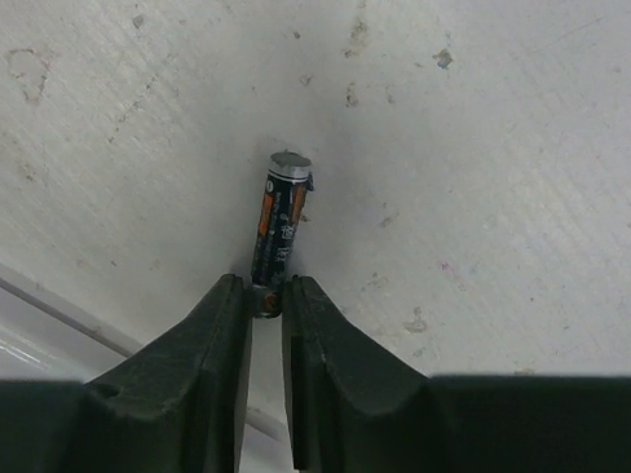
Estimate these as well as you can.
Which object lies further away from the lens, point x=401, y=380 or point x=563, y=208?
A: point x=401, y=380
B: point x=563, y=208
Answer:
B
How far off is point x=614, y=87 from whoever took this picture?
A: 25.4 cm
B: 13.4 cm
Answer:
B
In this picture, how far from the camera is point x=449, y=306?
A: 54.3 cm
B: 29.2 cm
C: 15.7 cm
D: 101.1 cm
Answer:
C
